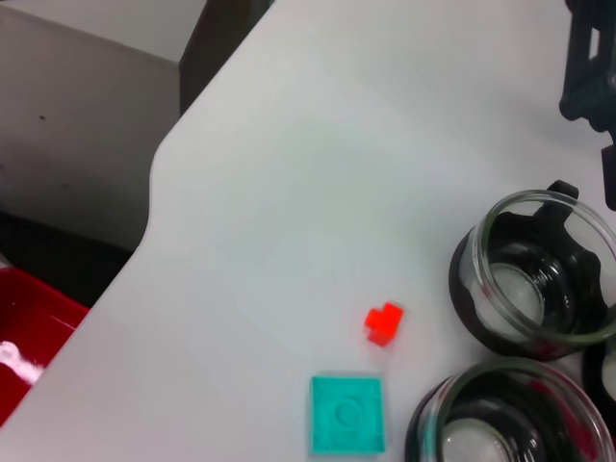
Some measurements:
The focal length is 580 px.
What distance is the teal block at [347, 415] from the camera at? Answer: Roughly 25.8 cm.
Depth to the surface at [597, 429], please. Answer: It's roughly 23.3 cm from the lens.
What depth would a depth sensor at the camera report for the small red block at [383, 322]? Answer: It's 27.3 cm away.
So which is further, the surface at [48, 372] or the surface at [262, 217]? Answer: It's the surface at [262, 217].
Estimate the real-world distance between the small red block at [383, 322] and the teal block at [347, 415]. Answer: Around 4.5 cm.
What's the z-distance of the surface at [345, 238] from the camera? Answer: 30.3 cm, roughly.
